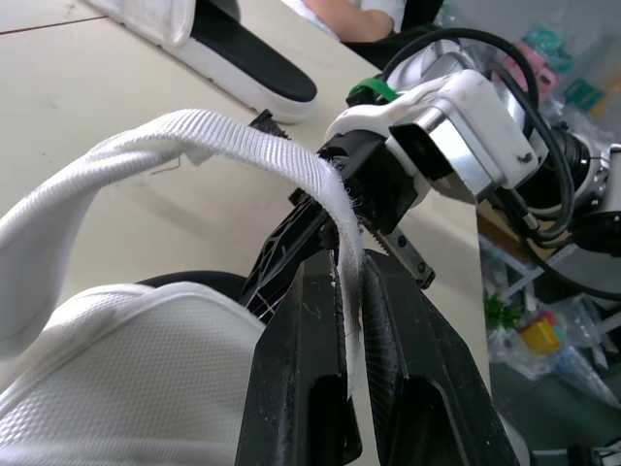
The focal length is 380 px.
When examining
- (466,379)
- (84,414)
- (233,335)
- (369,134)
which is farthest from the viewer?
(369,134)

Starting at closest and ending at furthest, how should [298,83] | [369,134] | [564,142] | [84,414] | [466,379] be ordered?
[466,379] → [84,414] → [369,134] → [564,142] → [298,83]

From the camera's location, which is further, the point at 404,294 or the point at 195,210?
the point at 195,210

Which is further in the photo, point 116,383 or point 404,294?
point 116,383

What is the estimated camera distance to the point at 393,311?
0.069 metres

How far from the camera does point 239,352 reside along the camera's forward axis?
0.118 metres

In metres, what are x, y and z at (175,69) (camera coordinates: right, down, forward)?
(-0.114, -0.136, 0.315)

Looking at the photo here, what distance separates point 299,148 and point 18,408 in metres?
0.087

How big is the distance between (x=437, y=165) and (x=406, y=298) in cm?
9.7

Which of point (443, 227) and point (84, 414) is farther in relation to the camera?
point (443, 227)

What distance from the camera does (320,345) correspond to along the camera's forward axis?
2.46 inches

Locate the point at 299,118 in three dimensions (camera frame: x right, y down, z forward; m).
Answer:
(-0.011, -0.105, 0.353)

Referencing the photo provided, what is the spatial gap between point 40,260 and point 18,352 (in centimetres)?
2.9

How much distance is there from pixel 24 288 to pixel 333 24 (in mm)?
949

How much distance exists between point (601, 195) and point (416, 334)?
28.3cm

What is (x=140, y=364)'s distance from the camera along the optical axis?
101 millimetres

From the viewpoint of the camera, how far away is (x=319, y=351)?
62 millimetres

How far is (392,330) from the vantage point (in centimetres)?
6.5

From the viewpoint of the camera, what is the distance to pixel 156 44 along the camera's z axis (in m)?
0.316

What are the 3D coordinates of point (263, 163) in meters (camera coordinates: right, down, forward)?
(-0.010, -0.014, 0.075)

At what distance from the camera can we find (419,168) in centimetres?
17.4

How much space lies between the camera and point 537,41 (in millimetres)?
1191
